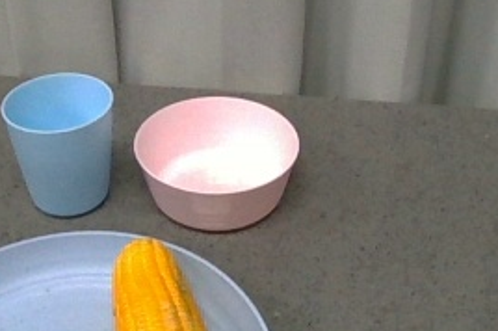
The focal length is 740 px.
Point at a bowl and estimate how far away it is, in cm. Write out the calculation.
Location: (218, 155)
Edge pixels: (138, 163), (294, 163)
Size in the image = 294 - 138 = 156 px
Actual size ≈ 11.4 cm
Depth = focal length × actual size / size in the image = 740 × 11.4 / 156 = 54.1 cm
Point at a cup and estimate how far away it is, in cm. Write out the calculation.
Location: (39, 106)
Edge pixels: (56, 73), (56, 214)
Size in the image = 214 - 73 = 141 px
Actual size ≈ 10.3 cm
Depth = focal length × actual size / size in the image = 740 × 10.3 / 141 = 54.1 cm
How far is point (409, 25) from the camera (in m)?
0.645
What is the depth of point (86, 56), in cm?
69.5
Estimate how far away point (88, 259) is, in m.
0.477
